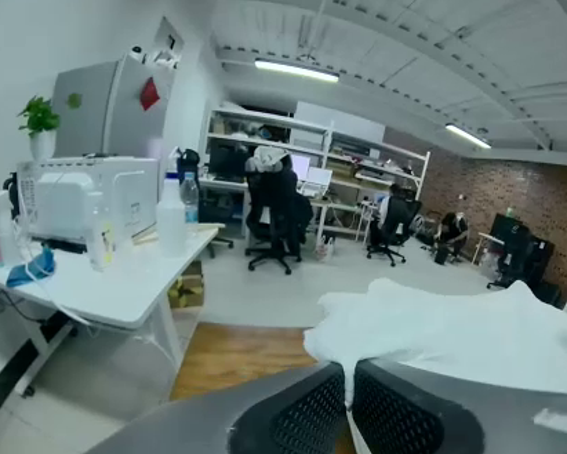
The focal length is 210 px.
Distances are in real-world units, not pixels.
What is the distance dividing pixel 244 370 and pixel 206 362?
65 millimetres

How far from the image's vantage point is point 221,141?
359.0 cm

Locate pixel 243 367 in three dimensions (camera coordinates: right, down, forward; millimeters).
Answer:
(-74, 219, 296)

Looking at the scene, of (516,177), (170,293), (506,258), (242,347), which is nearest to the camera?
(242,347)

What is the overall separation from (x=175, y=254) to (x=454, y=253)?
14.410 feet

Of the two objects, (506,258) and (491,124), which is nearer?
(506,258)

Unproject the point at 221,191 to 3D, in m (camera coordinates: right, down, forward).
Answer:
(-0.993, -0.571, 3.405)

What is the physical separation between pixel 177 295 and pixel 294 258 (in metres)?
1.44

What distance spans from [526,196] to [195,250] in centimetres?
491.6

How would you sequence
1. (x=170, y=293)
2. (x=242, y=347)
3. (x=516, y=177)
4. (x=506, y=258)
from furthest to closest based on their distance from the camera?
(x=516, y=177) → (x=506, y=258) → (x=170, y=293) → (x=242, y=347)

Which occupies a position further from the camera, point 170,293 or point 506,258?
point 506,258

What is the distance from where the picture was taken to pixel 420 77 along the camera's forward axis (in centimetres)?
235.6

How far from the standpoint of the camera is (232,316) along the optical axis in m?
1.47

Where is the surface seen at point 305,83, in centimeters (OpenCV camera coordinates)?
(27.8, -263.5, 349.7)

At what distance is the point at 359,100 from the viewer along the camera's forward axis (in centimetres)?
352.3

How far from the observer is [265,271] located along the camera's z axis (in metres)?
2.18

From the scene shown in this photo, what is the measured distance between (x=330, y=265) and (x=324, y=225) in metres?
1.35

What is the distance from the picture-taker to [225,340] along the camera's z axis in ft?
1.16

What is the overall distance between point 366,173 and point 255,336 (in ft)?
12.30

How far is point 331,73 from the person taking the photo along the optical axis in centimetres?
252.2

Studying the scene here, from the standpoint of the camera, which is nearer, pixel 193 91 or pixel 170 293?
pixel 170 293

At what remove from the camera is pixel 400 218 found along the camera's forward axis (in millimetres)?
2570

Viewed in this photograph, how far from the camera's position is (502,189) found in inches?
107.94
